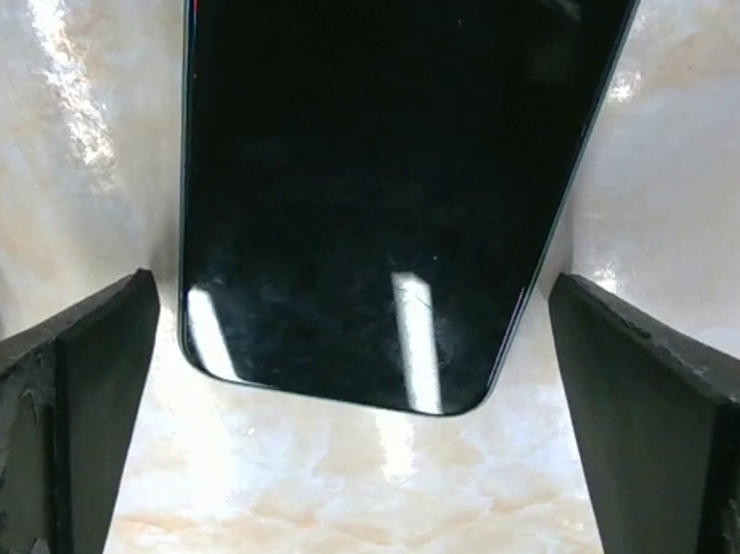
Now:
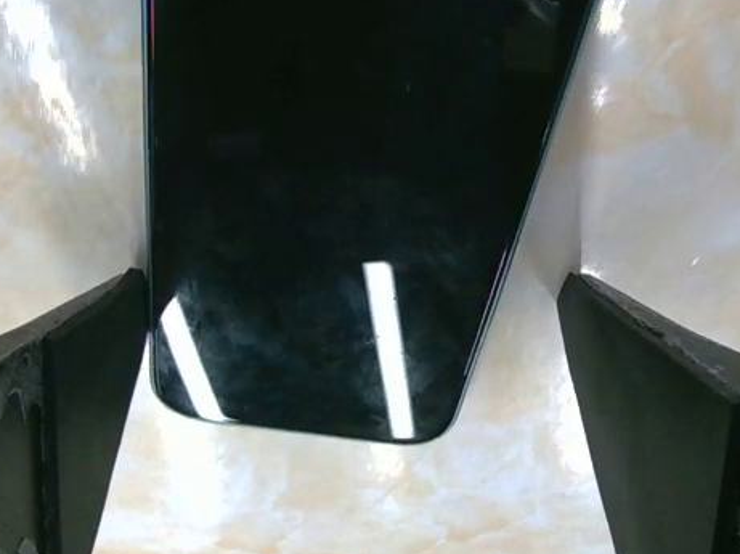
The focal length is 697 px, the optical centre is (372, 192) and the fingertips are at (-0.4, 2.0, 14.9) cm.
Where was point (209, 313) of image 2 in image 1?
[241, 266]
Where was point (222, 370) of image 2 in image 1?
[253, 328]
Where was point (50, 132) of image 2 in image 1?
[94, 64]
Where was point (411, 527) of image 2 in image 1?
[455, 497]
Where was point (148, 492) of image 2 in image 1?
[183, 454]
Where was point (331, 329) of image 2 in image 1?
[366, 288]
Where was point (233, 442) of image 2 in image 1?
[272, 403]
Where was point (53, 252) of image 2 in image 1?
[94, 195]
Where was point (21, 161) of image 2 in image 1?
[66, 94]
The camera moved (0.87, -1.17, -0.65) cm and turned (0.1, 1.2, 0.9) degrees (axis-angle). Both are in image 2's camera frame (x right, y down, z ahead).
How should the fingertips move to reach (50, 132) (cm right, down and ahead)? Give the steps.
In image 1: (94, 64)
Lens distortion: small
Corrected for the turn = (94, 64) rotated by (-0.1, -1.2, -0.9) degrees = (75, 69)
Shift in y = 69 - 132 = -63 px
Pixels from centre = 69 - 192 = -123 px
Depth = (focal length × move down - pixels from centre × move ahead) / shift = (697 × (-1.17) - (-123) × (-0.65)) / (-63) = (-815.49 - 79.95) / (-63) = -895.44 / (-63) = 14.2 cm
Right of the camera = (x - centre x) × depth / focal length = (50 - 372) × 14.2 / 697 = -6.6 cm
Down from the camera = (y - centre y) × depth / focal length = (132 - 192) × 14.2 / 697 = -1.2 cm
Offset = (right, down, depth) - fingertips = (-6.6, -1.2, 14.2) - (-0.4, 2.0, 14.9) = (-6.2, -3.2, -0.7) cm
Is that point where the fingertips would close? no
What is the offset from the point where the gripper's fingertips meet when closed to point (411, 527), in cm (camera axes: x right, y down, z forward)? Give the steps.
In image 1: (455, 497)
Lens distortion: small
Corrected for the turn = (455, 497) rotated by (-0.1, -1.2, -0.9) degrees = (445, 497)
Shift in x = 445 - 411 = 34 px
Pixels from centre = 445 - 372 = 73 px
Depth = (focal length × move right - pixels from centre × move ahead) / shift = (697 × 0.87 - 73 × (-0.65)) / 34 = (606.39 - (-47.45)) / 34 = 653.84 / 34 = 19.2 cm
Right of the camera = (x - centre x) × depth / focal length = (411 - 372) × 19.2 / 697 = 1.1 cm
Down from the camera = (y - centre y) × depth / focal length = (527 - 192) × 19.2 / 697 = 9.2 cm
Offset = (right, down, depth) - fingertips = (1.1, 9.2, 19.2) - (-0.4, 2.0, 14.9) = (1.5, 7.2, 4.3) cm
Is that point where the fingertips would close? no
